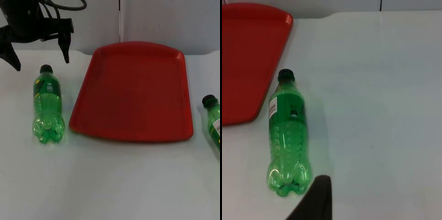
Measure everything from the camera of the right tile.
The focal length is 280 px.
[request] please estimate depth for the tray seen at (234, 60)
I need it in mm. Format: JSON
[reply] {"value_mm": 613}
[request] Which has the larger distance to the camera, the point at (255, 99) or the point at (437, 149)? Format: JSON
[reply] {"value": "point at (255, 99)"}
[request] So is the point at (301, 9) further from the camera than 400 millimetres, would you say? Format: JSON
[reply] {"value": true}
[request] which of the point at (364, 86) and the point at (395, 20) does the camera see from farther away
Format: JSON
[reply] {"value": "point at (395, 20)"}
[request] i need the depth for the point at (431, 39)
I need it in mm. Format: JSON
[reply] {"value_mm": 633}
